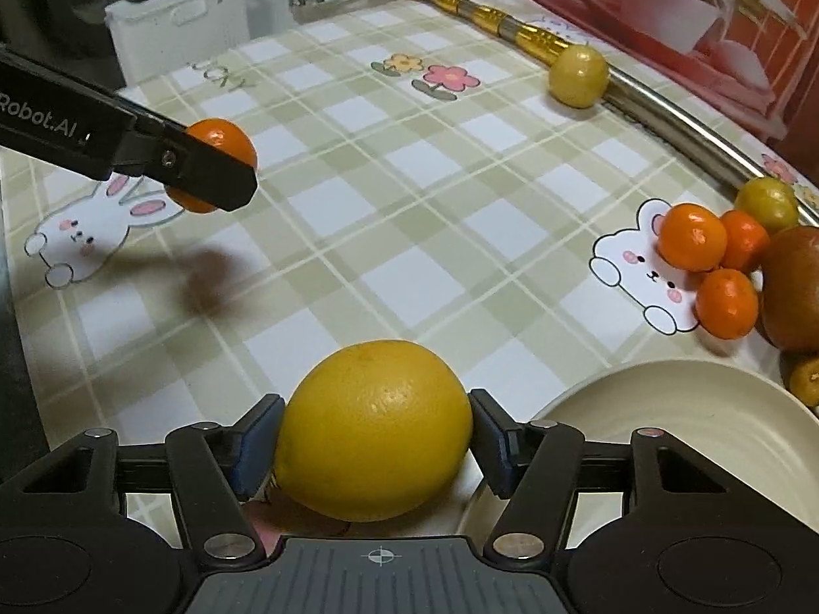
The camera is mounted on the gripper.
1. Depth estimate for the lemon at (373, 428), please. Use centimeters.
11.8 cm.
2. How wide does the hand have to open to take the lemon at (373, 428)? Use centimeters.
5.0 cm.
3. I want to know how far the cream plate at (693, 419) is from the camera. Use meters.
0.177 m.
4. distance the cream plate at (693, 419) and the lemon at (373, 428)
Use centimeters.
15.2 cm.
